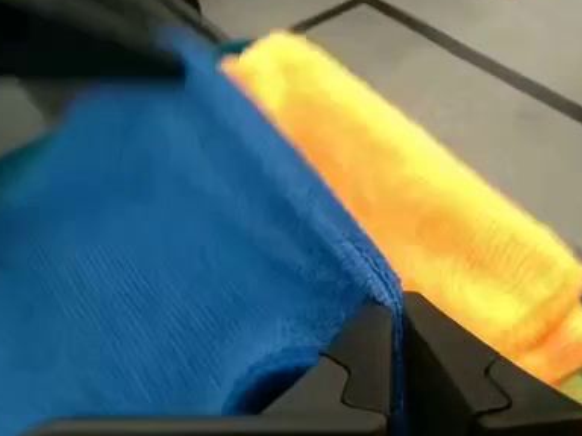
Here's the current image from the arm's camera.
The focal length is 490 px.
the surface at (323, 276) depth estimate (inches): 5
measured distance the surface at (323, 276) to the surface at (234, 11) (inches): 86
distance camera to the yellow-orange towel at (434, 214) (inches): 5
